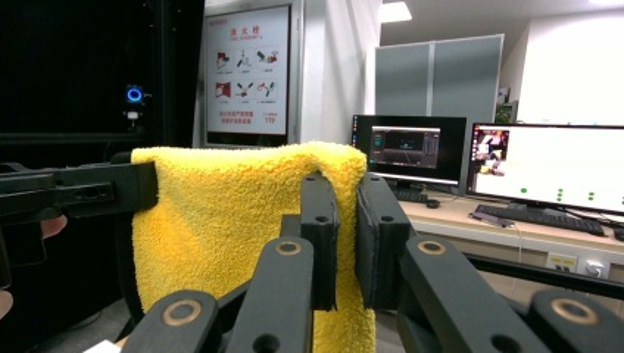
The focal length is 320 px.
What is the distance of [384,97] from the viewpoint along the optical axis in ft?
6.569

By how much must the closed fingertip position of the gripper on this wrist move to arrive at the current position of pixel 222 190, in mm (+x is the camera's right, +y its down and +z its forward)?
(-47, -2, 27)

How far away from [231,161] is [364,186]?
2.60 inches

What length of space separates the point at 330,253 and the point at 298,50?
60.54 inches

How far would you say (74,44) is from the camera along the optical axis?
50.24 inches

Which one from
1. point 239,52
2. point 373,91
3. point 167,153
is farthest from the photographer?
point 373,91

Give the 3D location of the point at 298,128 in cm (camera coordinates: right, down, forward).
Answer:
(-6.1, -23.4, 154.0)

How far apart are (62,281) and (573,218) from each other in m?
2.213

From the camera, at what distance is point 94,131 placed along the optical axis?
1.385m

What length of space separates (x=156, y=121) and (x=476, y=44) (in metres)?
1.680

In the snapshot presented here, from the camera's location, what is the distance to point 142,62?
1540 mm

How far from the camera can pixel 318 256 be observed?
75 millimetres

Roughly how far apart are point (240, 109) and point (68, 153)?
2.533ft

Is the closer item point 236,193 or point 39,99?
point 236,193

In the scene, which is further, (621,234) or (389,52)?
(389,52)

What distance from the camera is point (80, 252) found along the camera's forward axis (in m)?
1.493

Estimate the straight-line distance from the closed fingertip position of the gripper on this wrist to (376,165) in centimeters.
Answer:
176.5

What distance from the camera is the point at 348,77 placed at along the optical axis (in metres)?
1.768

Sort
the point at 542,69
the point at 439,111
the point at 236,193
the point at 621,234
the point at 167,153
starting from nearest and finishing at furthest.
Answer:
the point at 236,193 < the point at 167,153 < the point at 621,234 < the point at 439,111 < the point at 542,69

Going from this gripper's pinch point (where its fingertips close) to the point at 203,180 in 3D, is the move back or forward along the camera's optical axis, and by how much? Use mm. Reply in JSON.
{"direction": "forward", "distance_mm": 33}

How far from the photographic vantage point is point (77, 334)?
154.1 centimetres

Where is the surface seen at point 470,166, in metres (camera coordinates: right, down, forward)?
(0.785, -0.051, 1.566)

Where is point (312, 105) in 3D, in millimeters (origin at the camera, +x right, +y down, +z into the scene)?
(10, -339, 1499)

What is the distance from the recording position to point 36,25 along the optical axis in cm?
116.1

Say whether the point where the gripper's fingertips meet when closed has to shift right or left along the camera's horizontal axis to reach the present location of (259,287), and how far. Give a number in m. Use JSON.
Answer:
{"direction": "left", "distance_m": 0.018}

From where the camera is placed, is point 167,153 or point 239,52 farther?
point 239,52

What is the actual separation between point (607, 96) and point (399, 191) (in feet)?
8.850
